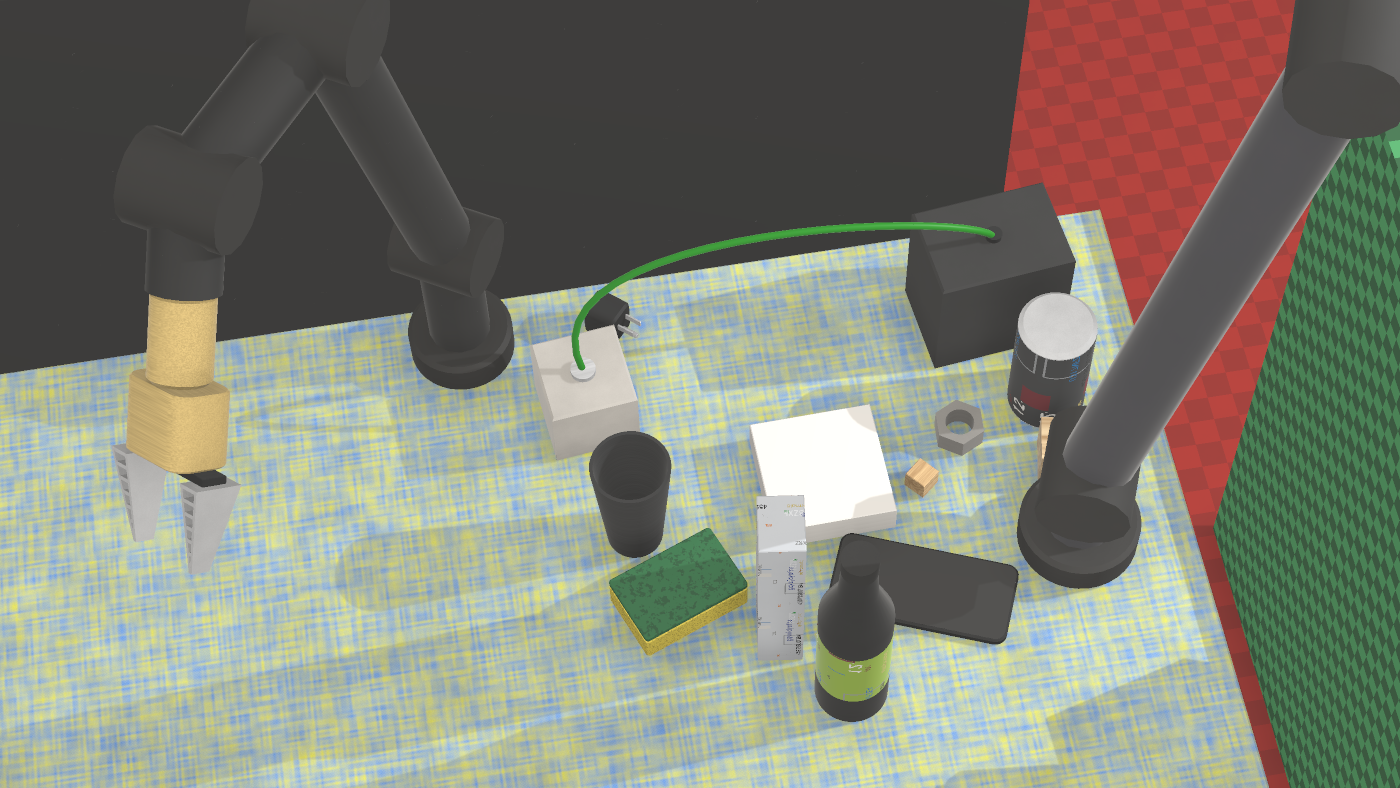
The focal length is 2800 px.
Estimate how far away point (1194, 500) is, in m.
3.171
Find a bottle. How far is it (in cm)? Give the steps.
Position in the image: (854, 638)
Edge pixels: (817, 629), (893, 633)
Span in the image = sqrt((893 - 817)^2 + (633 - 629)^2) = 76 px
Actual span ≈ 5.9 cm
Depth = focal length * actual span / span in the image = 2800 * 5.9 / 76 = 217.4 cm
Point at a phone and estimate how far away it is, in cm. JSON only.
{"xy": [943, 589], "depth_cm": 232.6}
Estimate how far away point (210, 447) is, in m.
1.907
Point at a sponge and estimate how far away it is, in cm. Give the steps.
Position in the image: (678, 591)
Edge pixels: (624, 620), (732, 561)
Span in the image = sqrt((732 - 624)^2 + (620 - 561)^2) = 123 px
Actual span ≈ 10.2 cm
Depth = focal length * actual span / span in the image = 2800 * 10.2 / 123 = 232.2 cm
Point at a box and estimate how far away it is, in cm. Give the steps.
Position in the image: (827, 470)
Edge pixels: (760, 486), (884, 465)
Span in the image = sqrt((884 - 760)^2 + (486 - 465)^2) = 126 px
Actual span ≈ 10.6 cm
Depth = focal length * actual span / span in the image = 2800 * 10.6 / 126 = 235.6 cm
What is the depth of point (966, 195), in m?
3.016
